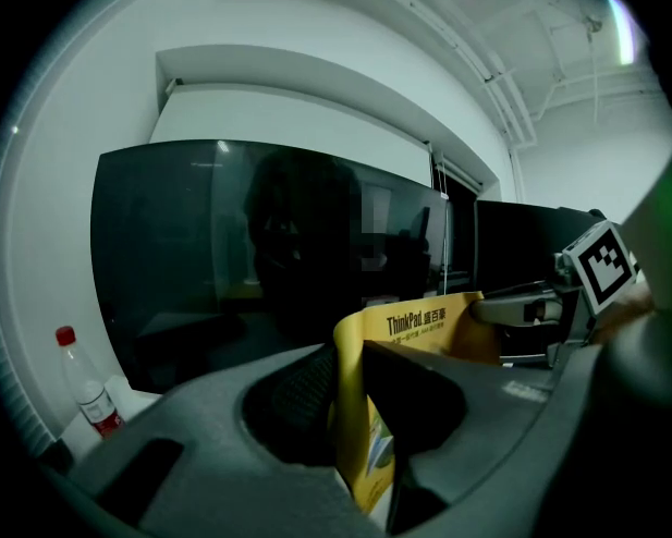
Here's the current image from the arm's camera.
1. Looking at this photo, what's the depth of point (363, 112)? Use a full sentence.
Point (363, 112) sits 56.8 cm from the camera.
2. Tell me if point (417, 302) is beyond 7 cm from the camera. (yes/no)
yes
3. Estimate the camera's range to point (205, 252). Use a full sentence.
Point (205, 252) appears at a camera distance of 16.4 cm.
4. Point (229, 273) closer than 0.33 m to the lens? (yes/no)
yes
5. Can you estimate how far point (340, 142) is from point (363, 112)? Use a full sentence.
A string stretched from point (363, 112) to point (340, 142) would measure 24.1 cm.
